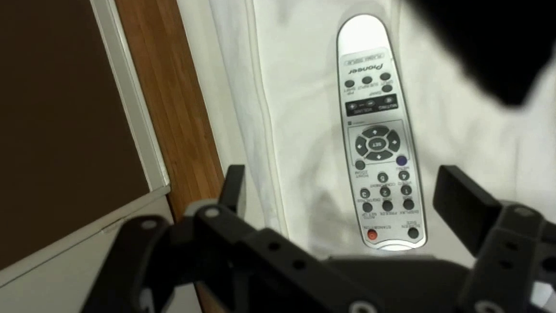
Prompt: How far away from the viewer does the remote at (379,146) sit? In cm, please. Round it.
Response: Looks like 24 centimeters.

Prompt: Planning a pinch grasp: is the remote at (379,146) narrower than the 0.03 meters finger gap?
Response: No.

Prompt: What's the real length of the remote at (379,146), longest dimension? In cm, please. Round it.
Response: I'd guess 17 centimeters.

